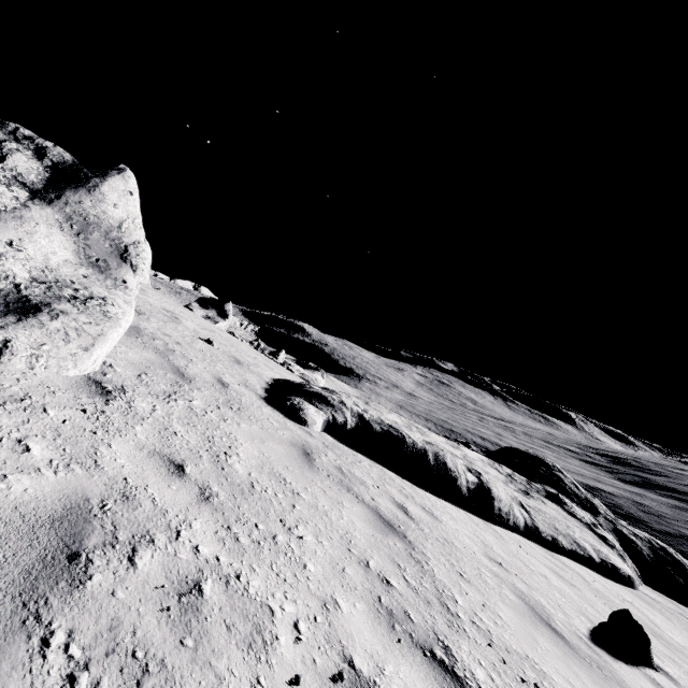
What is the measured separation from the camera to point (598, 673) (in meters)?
4.23

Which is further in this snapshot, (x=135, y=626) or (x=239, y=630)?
(x=239, y=630)

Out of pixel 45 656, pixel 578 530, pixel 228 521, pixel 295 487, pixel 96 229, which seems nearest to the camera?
pixel 45 656

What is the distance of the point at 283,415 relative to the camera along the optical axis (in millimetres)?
7324

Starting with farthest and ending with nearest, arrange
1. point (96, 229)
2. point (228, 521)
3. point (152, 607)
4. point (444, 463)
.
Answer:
point (444, 463)
point (96, 229)
point (228, 521)
point (152, 607)

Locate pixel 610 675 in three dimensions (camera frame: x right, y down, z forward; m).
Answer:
(3.37, 4.21, 4.36)

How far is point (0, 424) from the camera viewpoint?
2.43m

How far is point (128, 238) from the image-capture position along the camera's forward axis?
539 centimetres

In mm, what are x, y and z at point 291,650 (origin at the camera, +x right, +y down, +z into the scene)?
(-318, 1872, 2098)

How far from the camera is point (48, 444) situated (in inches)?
99.3

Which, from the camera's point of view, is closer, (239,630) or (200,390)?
(239,630)

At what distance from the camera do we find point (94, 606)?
5.54ft

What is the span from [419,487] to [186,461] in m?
6.46

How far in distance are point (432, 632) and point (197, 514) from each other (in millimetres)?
2348

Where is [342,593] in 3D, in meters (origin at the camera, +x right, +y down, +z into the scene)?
(-0.01, 2.09, 2.88)

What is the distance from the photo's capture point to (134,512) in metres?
2.40

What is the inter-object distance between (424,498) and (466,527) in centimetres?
99

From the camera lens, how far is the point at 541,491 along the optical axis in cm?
1719

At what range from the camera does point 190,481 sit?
3139 mm

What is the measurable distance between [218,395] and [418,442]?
560cm

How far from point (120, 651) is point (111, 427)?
2.07 m

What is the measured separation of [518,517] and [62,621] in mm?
11319

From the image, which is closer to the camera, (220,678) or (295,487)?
(220,678)
